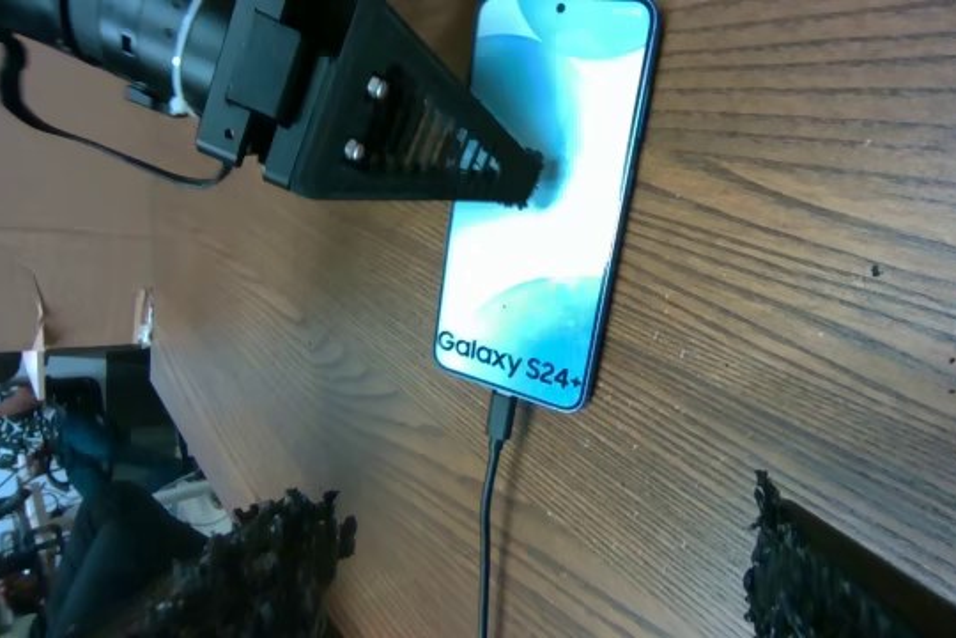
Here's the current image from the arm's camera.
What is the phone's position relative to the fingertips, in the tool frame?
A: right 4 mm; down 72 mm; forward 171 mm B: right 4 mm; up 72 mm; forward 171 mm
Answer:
B
